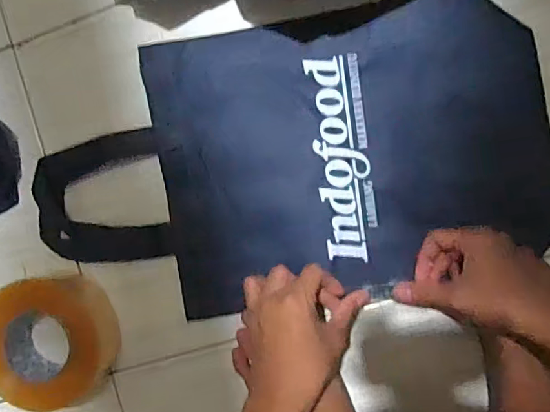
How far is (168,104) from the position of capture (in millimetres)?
528

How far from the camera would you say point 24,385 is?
0.531m

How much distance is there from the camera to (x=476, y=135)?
1.694 feet

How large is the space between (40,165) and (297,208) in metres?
0.297

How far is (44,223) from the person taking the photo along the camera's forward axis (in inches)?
21.81

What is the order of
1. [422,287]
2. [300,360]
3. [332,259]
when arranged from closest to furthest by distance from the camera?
[300,360] < [422,287] < [332,259]

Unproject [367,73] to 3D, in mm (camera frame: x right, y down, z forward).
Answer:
(95, -138, 514)

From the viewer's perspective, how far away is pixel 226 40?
0.521m

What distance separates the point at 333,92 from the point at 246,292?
0.226m

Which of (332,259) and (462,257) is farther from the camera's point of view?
(332,259)

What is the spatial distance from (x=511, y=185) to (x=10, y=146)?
55.3 centimetres

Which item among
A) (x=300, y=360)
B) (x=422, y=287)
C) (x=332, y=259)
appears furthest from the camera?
(x=332, y=259)

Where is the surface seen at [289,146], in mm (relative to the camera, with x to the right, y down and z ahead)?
(14, -65, 523)

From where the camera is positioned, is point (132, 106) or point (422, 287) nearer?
point (422, 287)

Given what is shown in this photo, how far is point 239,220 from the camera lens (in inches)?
21.06

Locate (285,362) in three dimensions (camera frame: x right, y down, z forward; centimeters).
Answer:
(0.7, 13.1, 41.8)

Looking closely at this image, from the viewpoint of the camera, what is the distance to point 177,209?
538mm

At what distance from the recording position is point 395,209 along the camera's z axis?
521 millimetres

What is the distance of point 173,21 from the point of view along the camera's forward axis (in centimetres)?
53.9

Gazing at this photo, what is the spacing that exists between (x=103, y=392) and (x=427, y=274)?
38.2 cm

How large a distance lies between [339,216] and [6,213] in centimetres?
39.1

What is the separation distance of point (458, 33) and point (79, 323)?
1.700 ft

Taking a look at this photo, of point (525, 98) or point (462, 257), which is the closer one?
point (462, 257)
